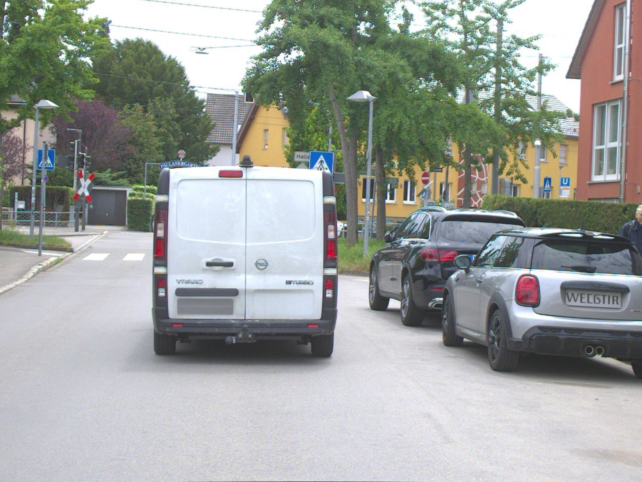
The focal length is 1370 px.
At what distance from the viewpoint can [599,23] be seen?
1558 inches

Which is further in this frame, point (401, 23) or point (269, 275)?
point (401, 23)

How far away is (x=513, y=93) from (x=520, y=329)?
39820 mm

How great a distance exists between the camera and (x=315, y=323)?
13.0m

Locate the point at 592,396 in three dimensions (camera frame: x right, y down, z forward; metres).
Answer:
(2.38, 1.35, 12.14)

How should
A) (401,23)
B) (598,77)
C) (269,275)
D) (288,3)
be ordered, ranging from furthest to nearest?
(401,23) > (598,77) > (288,3) > (269,275)

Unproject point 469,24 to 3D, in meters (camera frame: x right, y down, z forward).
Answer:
(5.59, -8.11, 51.95)

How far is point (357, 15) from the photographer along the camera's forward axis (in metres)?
35.3

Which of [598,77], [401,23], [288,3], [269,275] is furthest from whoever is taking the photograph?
[401,23]

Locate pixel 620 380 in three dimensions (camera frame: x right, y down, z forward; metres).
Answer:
(2.95, 1.36, 13.60)

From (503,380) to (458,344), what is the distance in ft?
10.5

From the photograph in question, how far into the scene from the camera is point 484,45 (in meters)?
51.8

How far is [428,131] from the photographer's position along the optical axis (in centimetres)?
4188

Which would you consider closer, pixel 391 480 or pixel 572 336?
pixel 391 480

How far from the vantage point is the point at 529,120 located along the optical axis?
5341 centimetres

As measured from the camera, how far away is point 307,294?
43.0 feet

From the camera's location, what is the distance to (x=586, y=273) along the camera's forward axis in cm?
1324

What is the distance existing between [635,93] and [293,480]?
31.3 meters

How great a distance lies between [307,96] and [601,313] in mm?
22210

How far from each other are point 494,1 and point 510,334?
39625 mm

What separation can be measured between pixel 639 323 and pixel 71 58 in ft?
106

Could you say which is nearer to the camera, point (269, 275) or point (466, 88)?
point (269, 275)

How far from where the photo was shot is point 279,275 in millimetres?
13049
